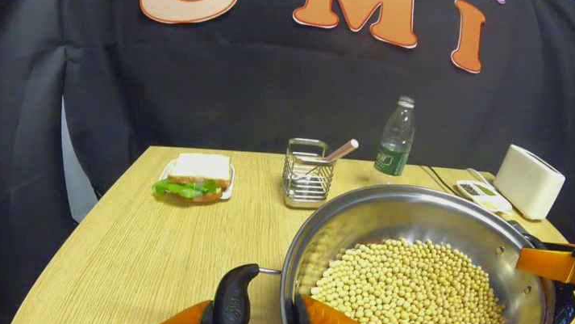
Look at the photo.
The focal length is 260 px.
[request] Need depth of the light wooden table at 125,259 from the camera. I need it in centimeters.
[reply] Close to 26.6 centimeters.
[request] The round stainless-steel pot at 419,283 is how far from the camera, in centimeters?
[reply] About 20.5 centimeters from the camera.
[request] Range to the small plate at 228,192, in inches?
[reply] I'd estimate 17.9 inches.
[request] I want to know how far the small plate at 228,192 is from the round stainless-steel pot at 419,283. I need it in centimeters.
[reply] About 35.4 centimeters apart.
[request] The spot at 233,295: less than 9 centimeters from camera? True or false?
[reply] false
